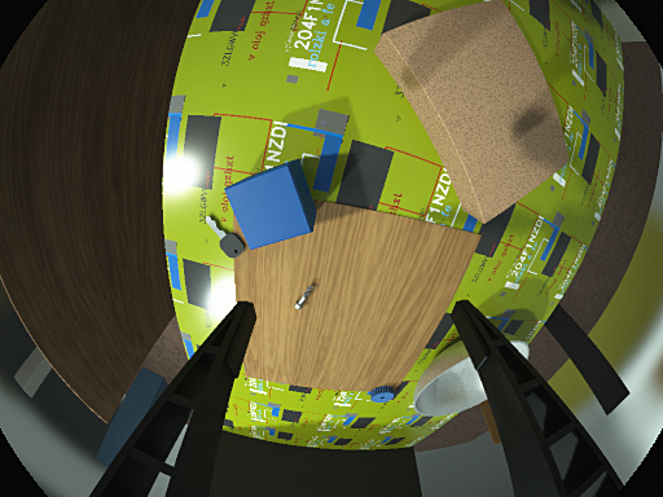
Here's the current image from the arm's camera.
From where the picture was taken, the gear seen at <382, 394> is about 32.3 cm away.
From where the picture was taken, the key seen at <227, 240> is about 21.6 cm away.
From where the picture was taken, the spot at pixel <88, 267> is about 33.2 cm away.
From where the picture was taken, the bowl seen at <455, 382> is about 32.3 cm away.
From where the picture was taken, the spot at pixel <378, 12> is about 12.6 cm away.
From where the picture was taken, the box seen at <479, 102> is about 12.6 cm away.
